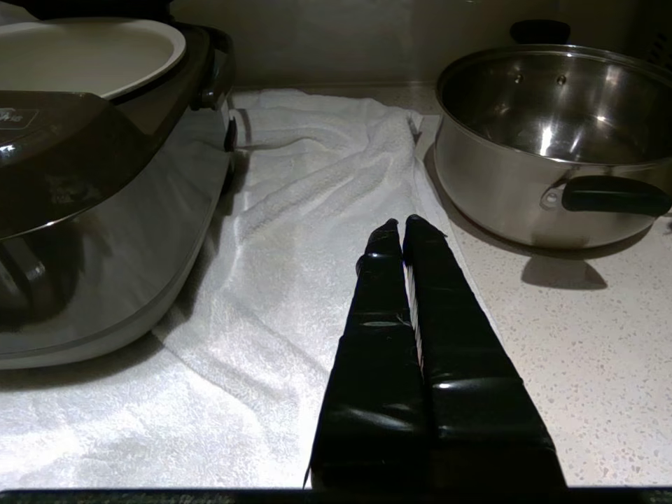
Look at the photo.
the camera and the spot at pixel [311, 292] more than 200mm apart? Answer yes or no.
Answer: yes
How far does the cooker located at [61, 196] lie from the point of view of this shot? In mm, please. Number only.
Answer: 246
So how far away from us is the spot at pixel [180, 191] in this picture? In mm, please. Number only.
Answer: 338
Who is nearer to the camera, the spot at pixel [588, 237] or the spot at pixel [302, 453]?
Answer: spot at pixel [302, 453]
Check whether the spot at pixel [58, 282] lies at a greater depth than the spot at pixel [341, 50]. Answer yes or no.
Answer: no
